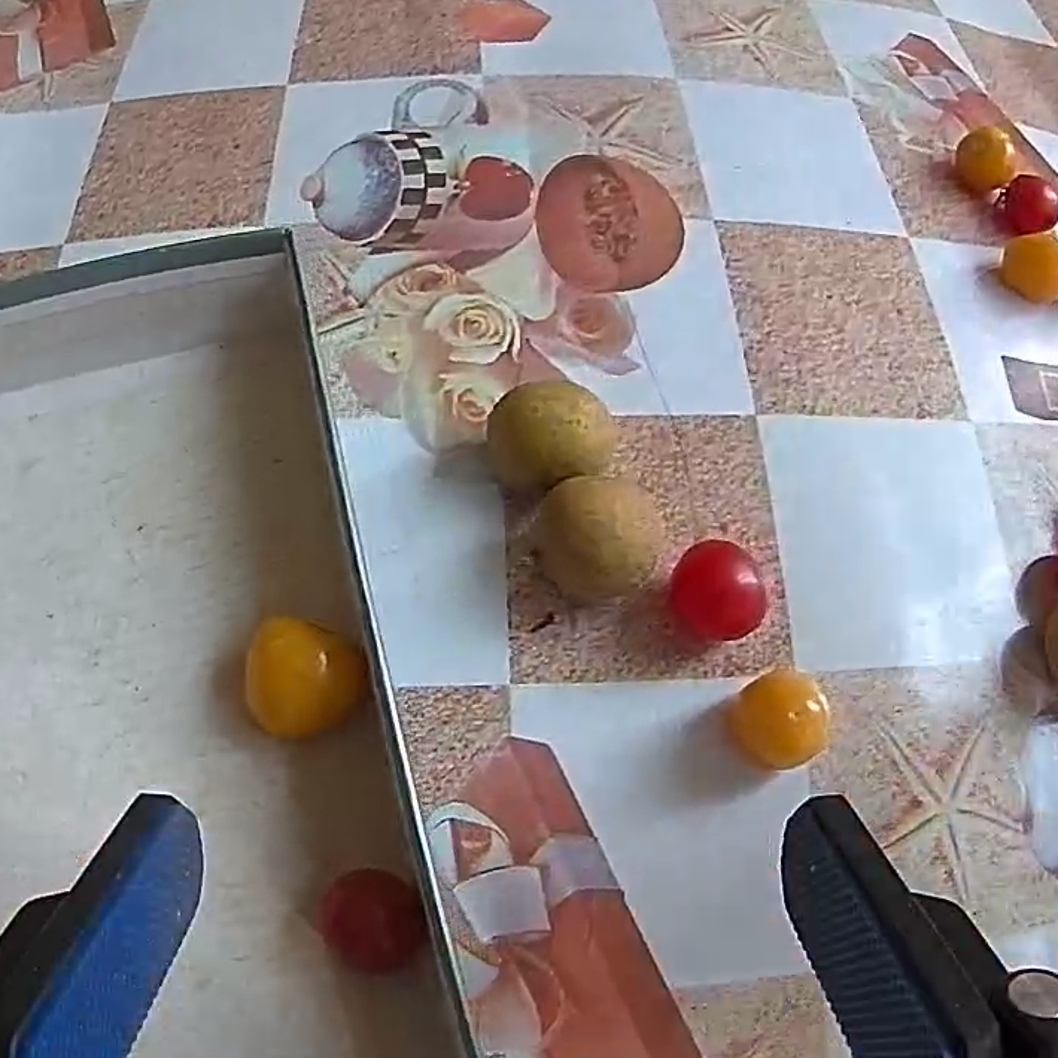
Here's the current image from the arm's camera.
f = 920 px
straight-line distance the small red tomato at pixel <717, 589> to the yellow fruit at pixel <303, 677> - 8.5cm
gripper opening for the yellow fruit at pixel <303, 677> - 2.3cm
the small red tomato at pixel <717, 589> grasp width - 2.1cm
